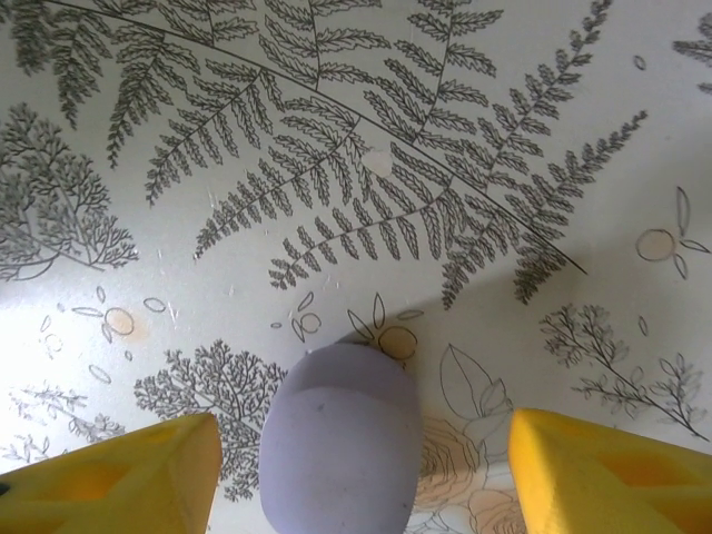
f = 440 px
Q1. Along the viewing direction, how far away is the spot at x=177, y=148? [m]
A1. Around 0.106 m.

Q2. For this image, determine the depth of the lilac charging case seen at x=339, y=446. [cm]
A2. Around 10.2 cm.

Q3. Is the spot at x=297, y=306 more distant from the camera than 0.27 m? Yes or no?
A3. No.

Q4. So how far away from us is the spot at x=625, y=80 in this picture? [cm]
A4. Around 8.9 cm.

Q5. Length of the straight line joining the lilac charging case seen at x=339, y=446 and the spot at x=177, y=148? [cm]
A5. Around 8.2 cm.

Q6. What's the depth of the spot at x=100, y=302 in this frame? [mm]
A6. Around 126 mm.

